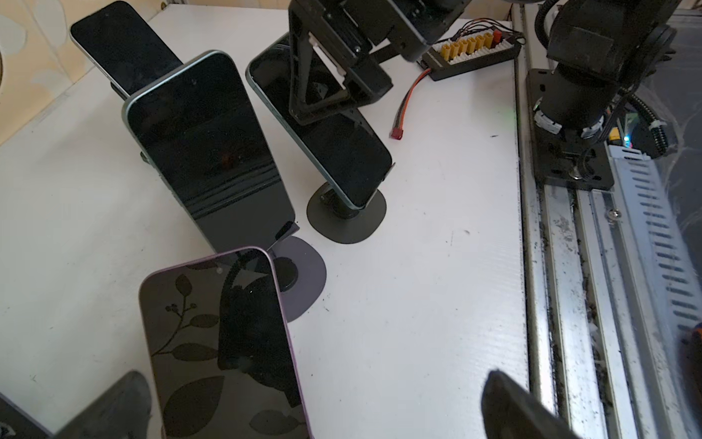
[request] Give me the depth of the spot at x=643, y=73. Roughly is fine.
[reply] Roughly 32 cm.
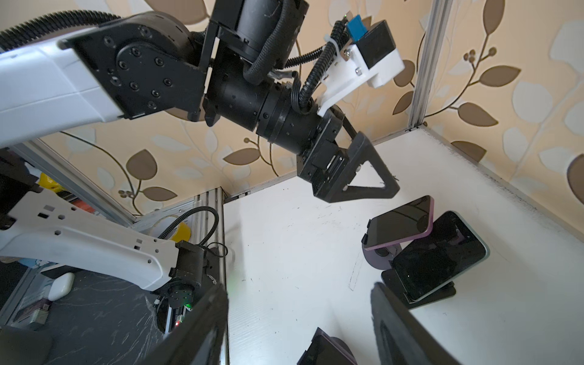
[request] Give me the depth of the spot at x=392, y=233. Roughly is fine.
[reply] Roughly 36 cm.
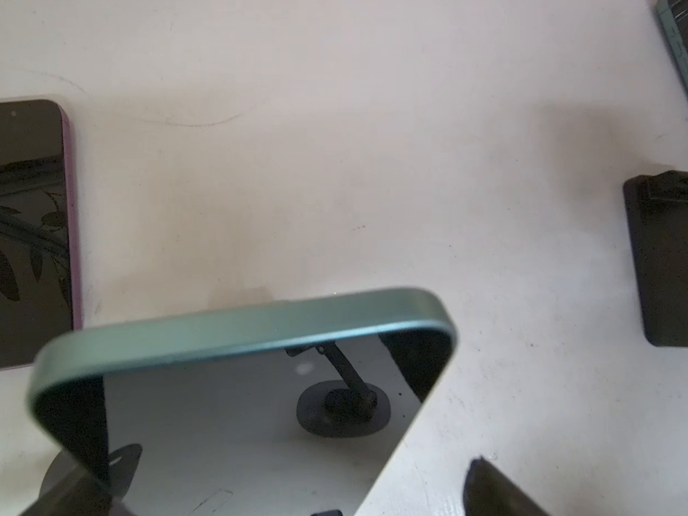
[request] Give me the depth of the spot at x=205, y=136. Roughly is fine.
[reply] Roughly 23 cm.
